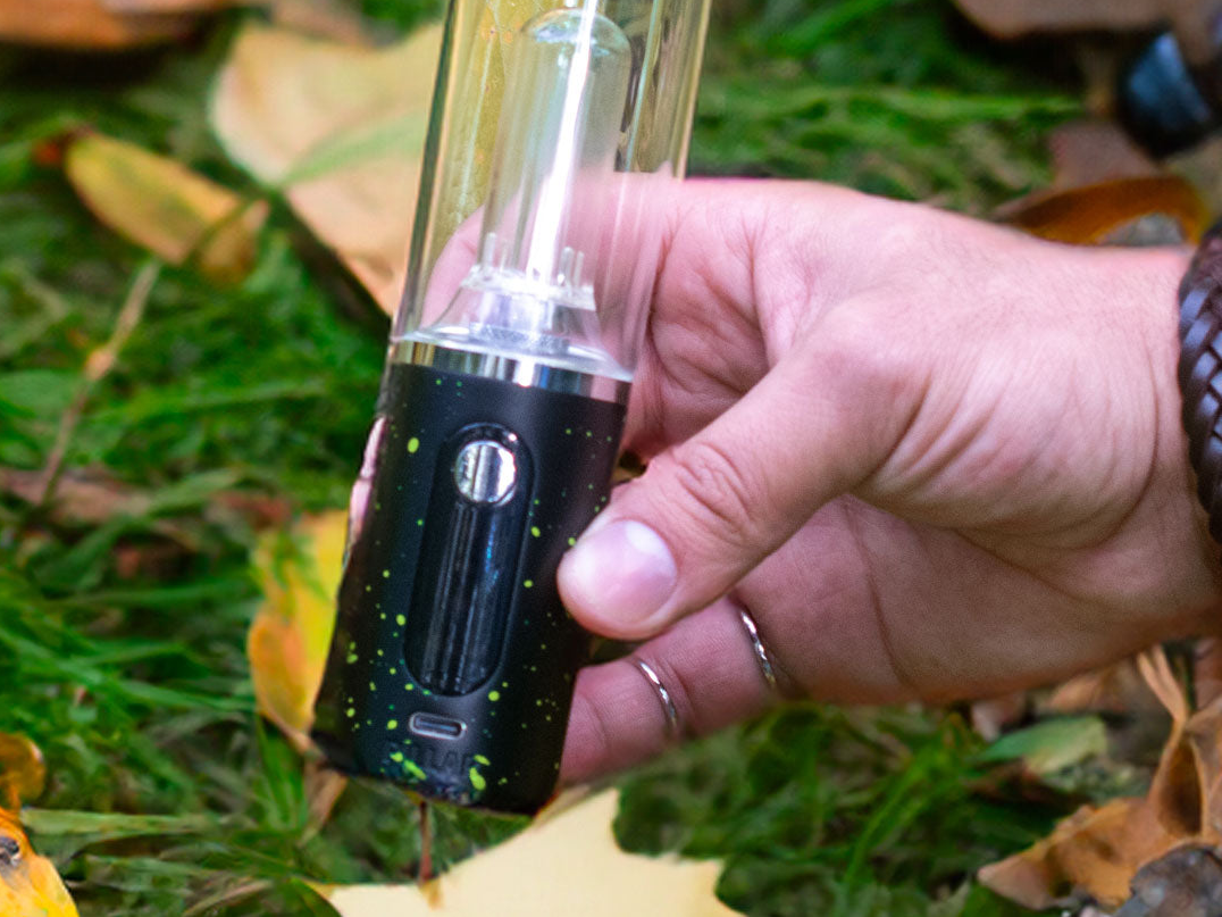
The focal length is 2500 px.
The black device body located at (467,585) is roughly 40 mm across.
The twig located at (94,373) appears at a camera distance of 525 mm.
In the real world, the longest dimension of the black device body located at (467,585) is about 68 mm.
